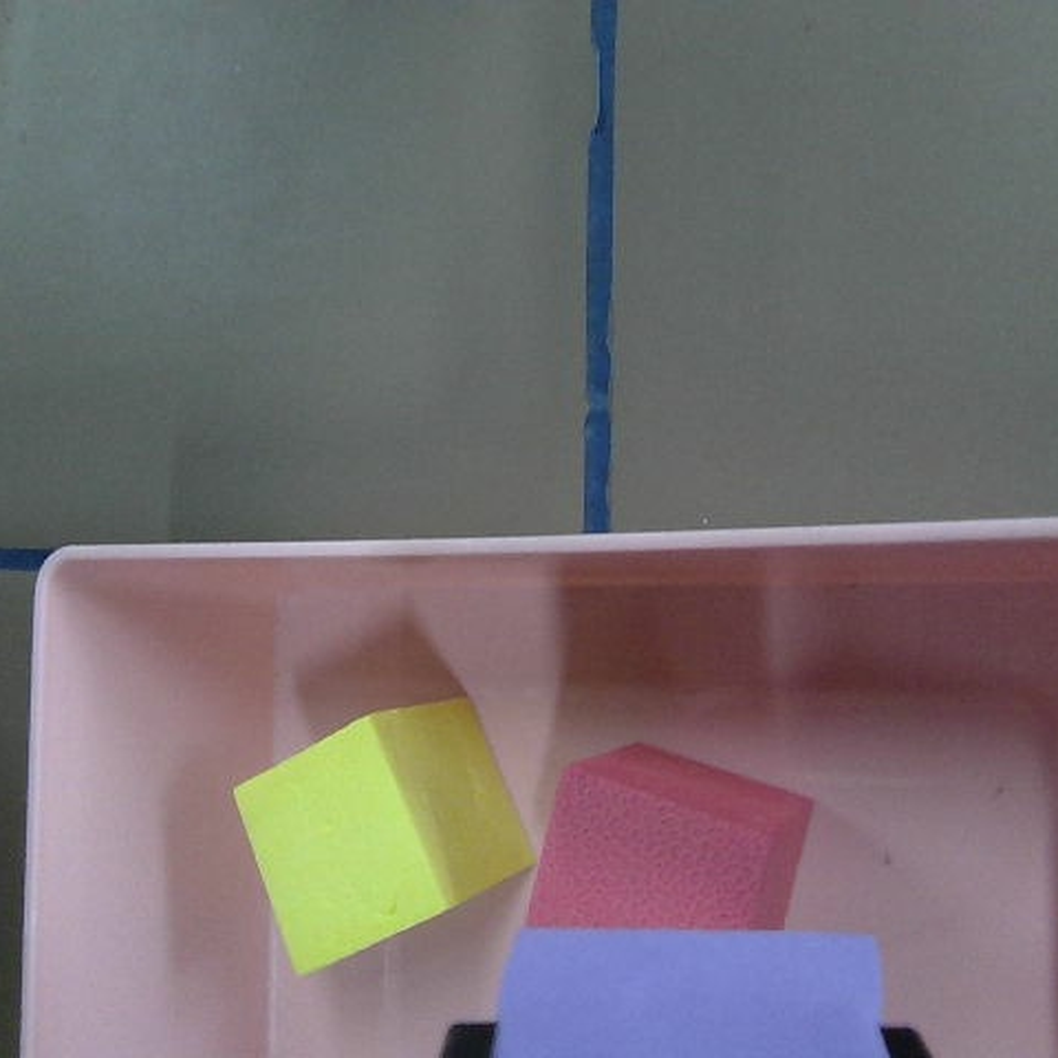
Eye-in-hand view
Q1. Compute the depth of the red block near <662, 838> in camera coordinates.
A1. Around 26 cm

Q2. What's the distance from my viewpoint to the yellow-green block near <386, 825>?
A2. Around 29 cm

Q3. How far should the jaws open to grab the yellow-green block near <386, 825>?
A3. Around 8 cm

